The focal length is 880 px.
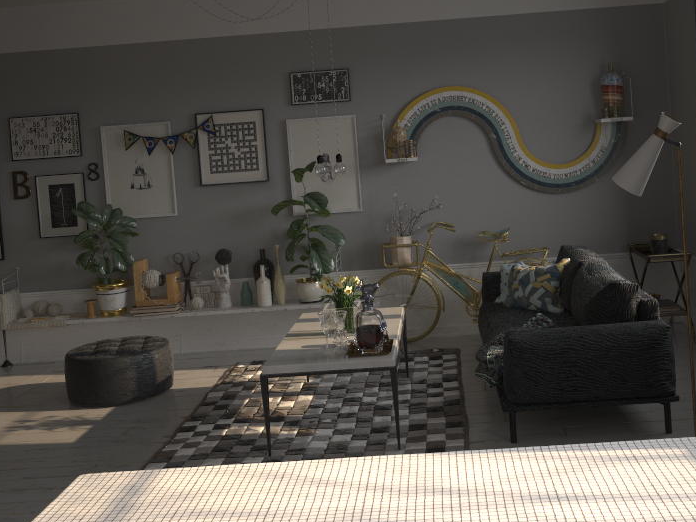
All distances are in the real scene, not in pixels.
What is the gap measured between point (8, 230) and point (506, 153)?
4246 mm

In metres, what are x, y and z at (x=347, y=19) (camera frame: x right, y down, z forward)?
(-0.01, -1.99, 7.18)

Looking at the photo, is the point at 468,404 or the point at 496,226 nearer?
the point at 468,404

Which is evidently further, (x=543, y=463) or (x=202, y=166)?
(x=202, y=166)

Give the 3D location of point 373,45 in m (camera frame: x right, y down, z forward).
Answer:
(0.21, -1.78, 7.19)

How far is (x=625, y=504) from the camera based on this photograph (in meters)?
2.08

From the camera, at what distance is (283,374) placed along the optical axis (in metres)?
4.82

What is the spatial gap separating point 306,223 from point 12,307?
98.8 inches

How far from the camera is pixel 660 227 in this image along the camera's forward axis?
7166 mm

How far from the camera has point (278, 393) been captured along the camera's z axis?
20.0ft

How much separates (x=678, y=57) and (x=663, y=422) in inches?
123

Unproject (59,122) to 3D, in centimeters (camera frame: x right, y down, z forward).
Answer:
(-242, -117, 752)

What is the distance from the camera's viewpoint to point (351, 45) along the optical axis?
7.21m

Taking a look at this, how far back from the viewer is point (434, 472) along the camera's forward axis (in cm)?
239

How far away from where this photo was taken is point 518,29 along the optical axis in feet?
23.1

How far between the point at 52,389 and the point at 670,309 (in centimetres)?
466

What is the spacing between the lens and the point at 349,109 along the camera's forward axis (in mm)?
7283

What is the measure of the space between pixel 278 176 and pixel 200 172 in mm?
650

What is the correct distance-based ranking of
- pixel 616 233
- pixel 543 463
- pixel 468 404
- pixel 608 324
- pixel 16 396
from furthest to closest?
pixel 616 233
pixel 16 396
pixel 468 404
pixel 608 324
pixel 543 463

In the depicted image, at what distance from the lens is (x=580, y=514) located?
2051 mm

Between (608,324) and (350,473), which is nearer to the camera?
(350,473)

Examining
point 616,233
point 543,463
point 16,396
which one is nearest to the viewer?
point 543,463

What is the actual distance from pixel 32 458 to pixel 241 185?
2.91 metres
